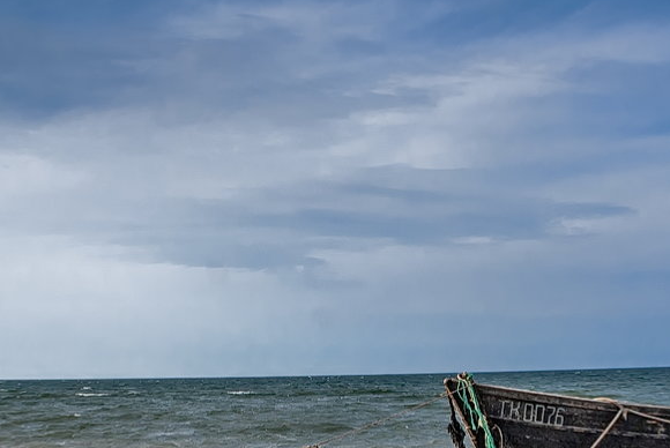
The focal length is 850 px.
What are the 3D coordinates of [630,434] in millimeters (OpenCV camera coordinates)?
(4353, 3122, 12899)

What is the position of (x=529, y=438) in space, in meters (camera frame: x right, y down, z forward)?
(2.80, 3.10, 12.56)

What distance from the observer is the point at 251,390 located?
5771 centimetres

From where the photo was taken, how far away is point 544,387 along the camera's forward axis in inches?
2752

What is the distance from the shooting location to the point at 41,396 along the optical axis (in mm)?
44793

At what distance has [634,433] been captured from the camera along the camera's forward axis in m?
12.9

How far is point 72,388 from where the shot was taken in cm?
6680

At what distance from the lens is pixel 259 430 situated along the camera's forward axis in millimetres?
21162

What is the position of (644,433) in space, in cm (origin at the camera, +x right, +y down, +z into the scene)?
(458, 312, 1298)

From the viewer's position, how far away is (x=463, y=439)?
12.8 metres

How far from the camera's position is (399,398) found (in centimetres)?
4020

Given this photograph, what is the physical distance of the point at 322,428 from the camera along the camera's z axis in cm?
2116
